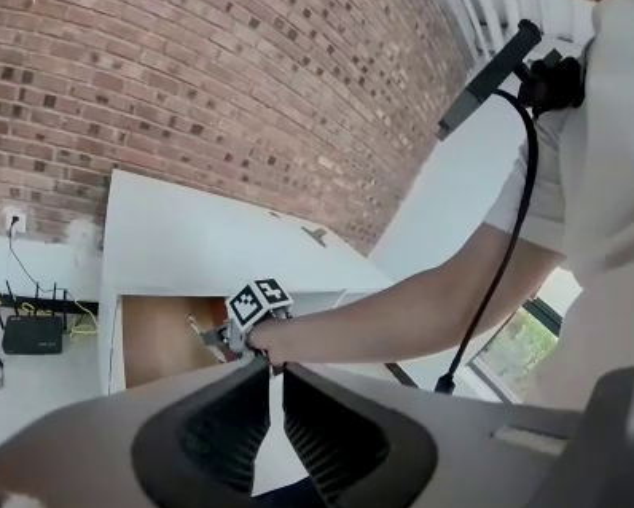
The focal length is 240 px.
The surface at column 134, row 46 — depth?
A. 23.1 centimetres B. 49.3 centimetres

B. 49.3 centimetres

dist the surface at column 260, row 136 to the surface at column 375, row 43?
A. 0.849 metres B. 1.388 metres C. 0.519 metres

A. 0.849 metres

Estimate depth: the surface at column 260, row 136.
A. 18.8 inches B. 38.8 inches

B. 38.8 inches

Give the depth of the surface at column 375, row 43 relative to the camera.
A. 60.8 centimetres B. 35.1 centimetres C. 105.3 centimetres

C. 105.3 centimetres

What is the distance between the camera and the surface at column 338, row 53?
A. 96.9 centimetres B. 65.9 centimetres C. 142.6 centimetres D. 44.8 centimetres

A. 96.9 centimetres

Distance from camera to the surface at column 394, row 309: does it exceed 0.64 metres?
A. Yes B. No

B. No

